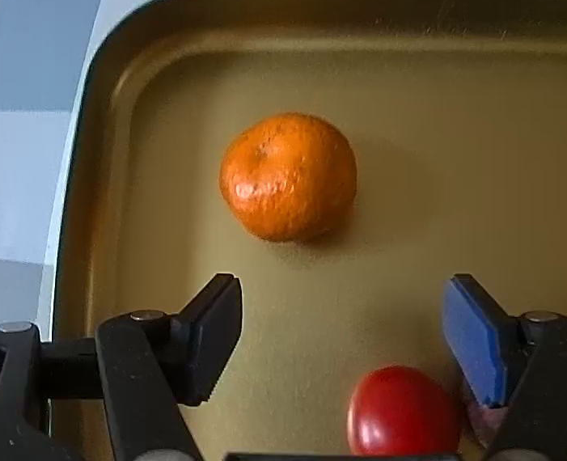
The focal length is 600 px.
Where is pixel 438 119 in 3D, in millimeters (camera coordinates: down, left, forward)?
(-42, -59, 222)

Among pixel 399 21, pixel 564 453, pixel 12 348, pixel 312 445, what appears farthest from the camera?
pixel 399 21

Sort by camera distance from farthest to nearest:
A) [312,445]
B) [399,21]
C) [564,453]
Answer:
[399,21] > [312,445] > [564,453]

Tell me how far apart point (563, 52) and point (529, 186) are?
62mm

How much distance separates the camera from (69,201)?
19.4 cm

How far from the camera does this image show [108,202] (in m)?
0.220

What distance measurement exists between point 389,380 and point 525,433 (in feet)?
0.380

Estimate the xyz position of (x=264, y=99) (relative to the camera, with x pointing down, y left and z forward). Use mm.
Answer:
(-51, 8, 229)

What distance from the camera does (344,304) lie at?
21.0 centimetres

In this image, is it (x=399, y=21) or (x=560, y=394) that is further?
(x=399, y=21)

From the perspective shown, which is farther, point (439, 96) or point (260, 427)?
point (439, 96)

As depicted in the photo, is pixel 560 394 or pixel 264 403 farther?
pixel 264 403

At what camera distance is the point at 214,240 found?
219 mm

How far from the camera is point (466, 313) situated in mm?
122

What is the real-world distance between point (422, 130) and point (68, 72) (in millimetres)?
153

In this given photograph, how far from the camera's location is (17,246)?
0.229 metres

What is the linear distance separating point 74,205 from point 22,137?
68mm

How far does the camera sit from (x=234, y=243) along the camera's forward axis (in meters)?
0.218

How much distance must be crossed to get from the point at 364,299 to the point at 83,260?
3.90 inches

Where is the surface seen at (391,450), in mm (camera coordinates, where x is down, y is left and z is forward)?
(67, -31, 170)

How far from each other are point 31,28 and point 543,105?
0.231 m

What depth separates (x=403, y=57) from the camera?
22.8 cm

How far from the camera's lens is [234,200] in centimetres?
19.4
